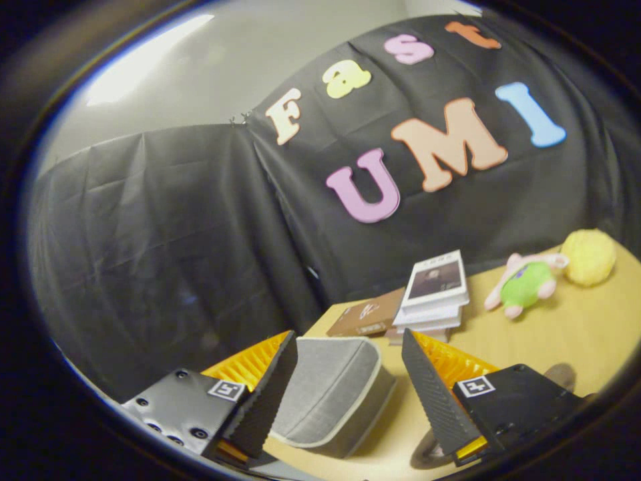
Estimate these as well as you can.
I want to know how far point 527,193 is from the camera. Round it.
50 centimetres

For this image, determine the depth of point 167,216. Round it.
80 centimetres

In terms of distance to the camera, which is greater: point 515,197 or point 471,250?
Point 471,250

